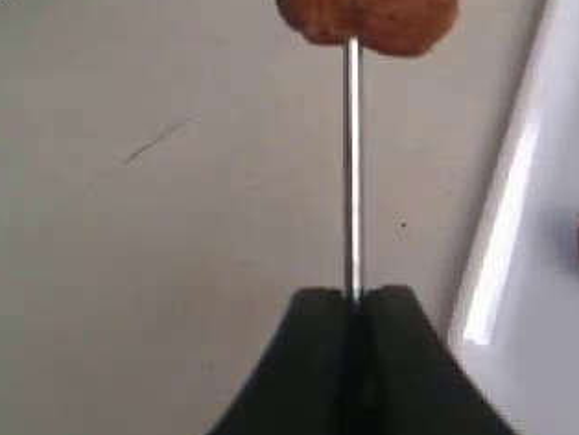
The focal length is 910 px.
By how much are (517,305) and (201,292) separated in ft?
0.589

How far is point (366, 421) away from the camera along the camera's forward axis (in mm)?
110

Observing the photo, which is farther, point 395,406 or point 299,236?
point 299,236

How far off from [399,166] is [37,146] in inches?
12.60

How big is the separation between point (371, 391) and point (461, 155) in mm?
260

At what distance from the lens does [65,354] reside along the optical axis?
52.5 cm

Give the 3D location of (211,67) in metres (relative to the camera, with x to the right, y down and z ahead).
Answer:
(-0.043, -0.081, 0.491)

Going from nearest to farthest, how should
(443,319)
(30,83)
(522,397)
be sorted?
(522,397), (443,319), (30,83)

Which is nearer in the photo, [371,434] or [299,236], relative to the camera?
[371,434]

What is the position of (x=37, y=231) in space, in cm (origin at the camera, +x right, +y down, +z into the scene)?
(-15.6, 0.7, 58.3)

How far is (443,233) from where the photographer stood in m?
0.350

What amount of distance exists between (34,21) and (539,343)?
48.6 cm

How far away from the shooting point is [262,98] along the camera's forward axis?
452mm

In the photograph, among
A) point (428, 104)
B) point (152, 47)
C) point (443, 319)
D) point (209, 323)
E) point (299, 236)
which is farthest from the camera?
point (152, 47)

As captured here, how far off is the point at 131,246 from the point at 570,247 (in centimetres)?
26.7

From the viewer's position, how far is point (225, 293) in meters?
0.437

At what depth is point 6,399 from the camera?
560 millimetres

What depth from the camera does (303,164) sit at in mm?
418

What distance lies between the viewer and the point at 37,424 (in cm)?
52.8

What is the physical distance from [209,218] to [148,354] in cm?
7.4

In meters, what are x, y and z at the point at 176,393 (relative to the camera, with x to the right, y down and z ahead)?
(-0.052, 0.081, 0.446)

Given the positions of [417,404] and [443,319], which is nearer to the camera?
[417,404]

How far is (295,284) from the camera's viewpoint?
40.3 centimetres
